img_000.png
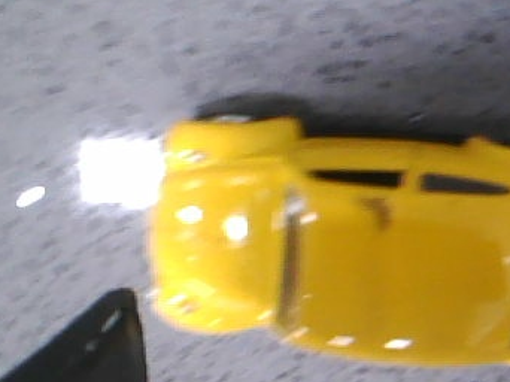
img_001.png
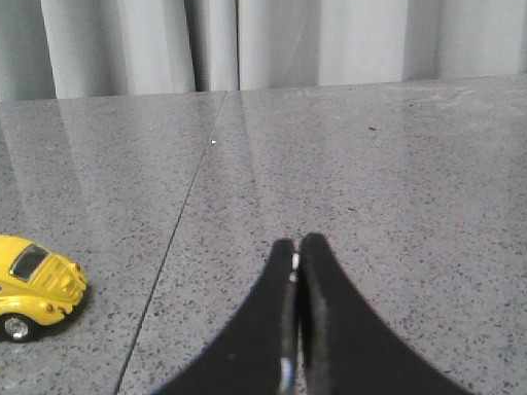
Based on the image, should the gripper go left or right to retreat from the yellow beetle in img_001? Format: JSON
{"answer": "right"}
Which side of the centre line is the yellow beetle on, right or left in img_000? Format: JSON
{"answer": "right"}
